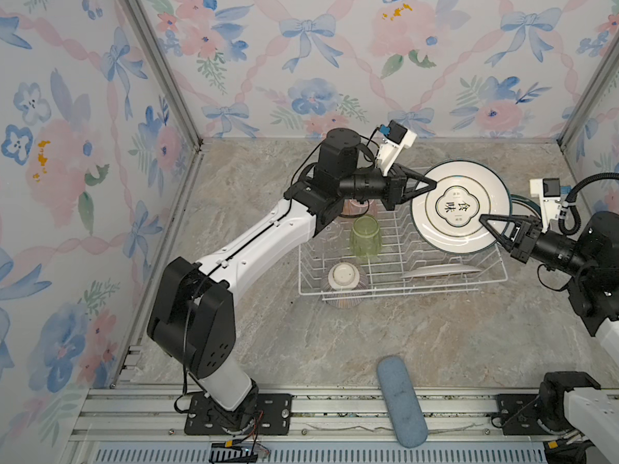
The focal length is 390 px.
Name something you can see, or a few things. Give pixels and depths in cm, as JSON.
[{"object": "white plate in rack", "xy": [437, 268], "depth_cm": 84.0}, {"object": "blue oval sponge", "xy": [396, 386], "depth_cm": 76.3}]
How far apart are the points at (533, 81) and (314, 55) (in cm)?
62.7
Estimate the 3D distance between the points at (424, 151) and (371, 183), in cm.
57.9
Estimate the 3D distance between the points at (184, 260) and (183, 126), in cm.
81.7
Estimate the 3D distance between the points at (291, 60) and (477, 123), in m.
0.60
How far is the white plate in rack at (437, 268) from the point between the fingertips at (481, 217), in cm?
18.7
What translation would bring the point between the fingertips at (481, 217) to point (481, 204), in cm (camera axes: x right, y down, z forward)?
-0.3, -2.5, -0.9
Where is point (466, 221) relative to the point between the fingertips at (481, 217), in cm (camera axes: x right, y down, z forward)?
-2.4, 0.9, 0.9
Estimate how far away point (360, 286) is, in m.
0.86
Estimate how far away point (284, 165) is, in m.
1.17
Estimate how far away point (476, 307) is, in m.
0.90
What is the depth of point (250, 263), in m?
0.49
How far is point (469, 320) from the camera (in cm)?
87.6
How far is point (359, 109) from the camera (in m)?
1.18
